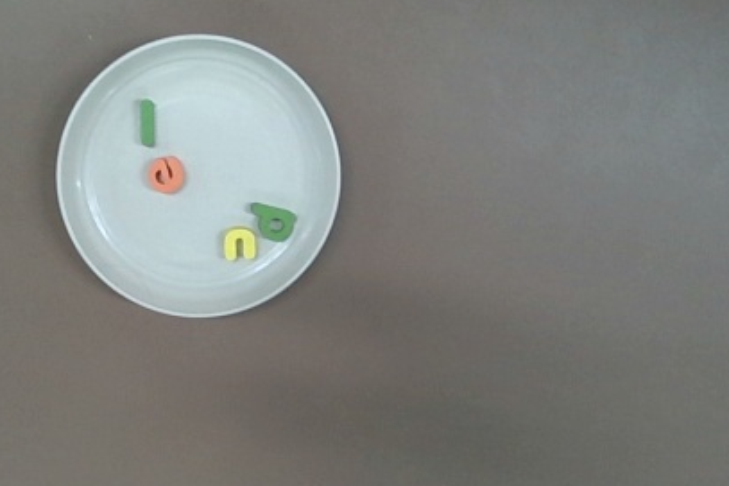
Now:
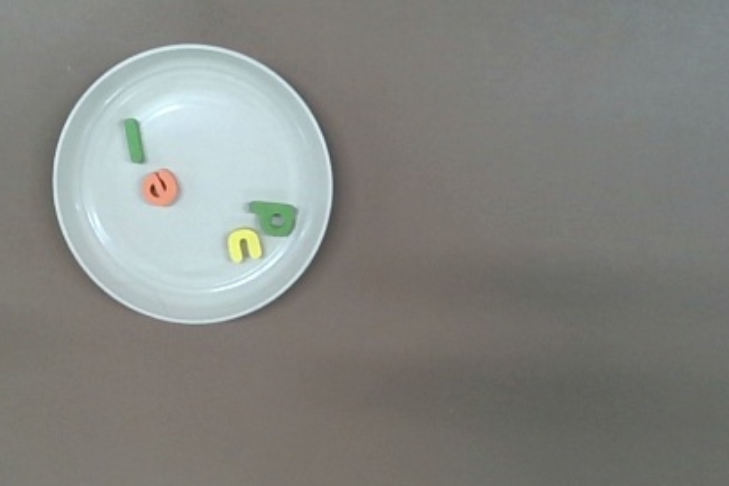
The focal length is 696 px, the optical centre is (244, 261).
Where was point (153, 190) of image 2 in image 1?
[158, 176]
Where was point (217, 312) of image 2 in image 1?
[201, 308]
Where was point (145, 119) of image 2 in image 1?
[162, 102]
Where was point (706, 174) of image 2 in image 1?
[661, 241]
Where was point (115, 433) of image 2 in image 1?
[72, 417]
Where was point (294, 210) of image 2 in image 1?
[294, 218]
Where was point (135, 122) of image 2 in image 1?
[151, 104]
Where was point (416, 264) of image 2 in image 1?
[398, 286]
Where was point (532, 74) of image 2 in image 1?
[532, 124]
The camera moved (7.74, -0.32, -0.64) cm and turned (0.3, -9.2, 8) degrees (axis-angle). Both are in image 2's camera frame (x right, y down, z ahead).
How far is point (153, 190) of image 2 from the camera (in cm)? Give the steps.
In image 1: (158, 176)
Lens distortion: small
Without the rotation = (158, 176) rotated by (-0.3, 9.2, -8) degrees = (259, 185)
Disparity in x = 259 − 153 = 106 px
Pixels from centre = 259 − 244 = 15 px
Depth = (focal length × move right − pixels from centre × move ahead) ÷ disparity = (696 × 7.74 − 15 × (-0.64)) ÷ 106 = (5387.04 − (-9.6)) ÷ 106 = 5396.64 ÷ 106 = 50.9 cm
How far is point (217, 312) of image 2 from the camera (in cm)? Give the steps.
In image 1: (201, 308)
Lens distortion: small
Without the rotation = (201, 308) rotated by (-0.3, 9.2, -8) degrees = (320, 310)
Disparity in x = 320 − 217 = 103 px
Pixels from centre = 320 − 244 = 76 px
Depth = (focal length × move right − pixels from centre × move ahead) ÷ disparity = (696 × 7.74 − 76 × (-0.64)) ÷ 103 = (5387.04 − (-48.64)) ÷ 103 = 5435.68 ÷ 103 = 52.8 cm
